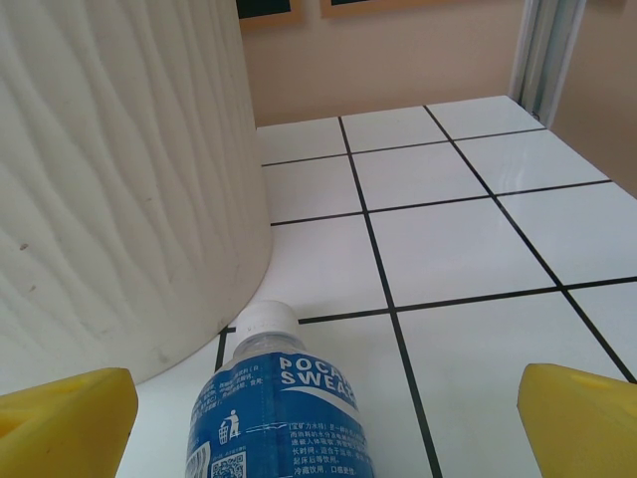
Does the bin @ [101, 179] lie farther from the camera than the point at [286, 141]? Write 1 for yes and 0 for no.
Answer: 0
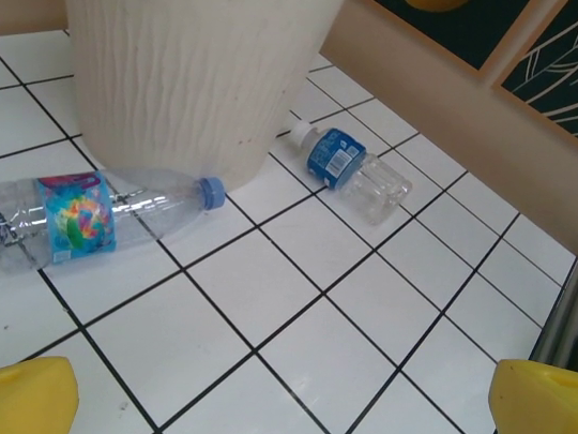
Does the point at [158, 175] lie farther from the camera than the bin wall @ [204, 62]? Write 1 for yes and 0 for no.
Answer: 1
